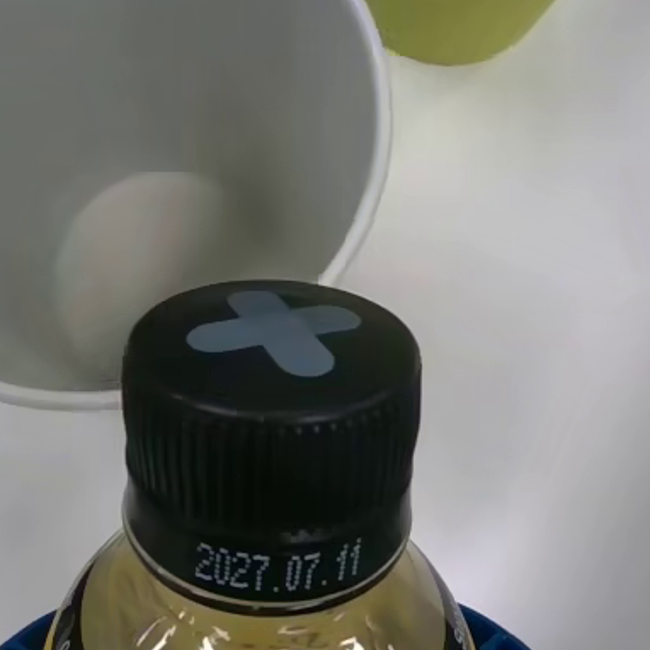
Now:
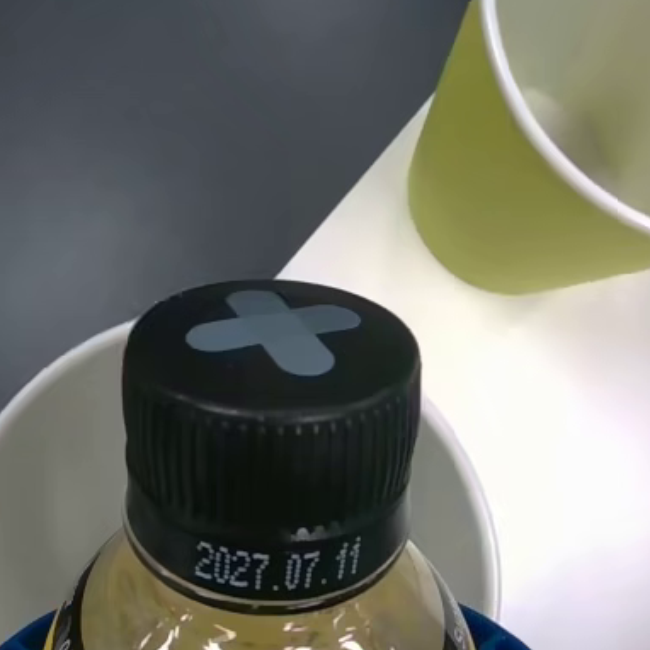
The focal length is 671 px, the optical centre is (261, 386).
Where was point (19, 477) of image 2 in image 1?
out of view
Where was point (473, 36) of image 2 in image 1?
out of view
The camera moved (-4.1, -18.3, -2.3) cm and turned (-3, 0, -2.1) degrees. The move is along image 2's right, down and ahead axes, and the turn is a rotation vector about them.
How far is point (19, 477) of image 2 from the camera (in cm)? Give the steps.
In image 1: out of view, so can't triangulate
Depth by eye: about 27.2 cm
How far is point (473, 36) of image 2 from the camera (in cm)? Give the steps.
In image 1: out of view, so can't triangulate
Depth by eye: about 28.5 cm
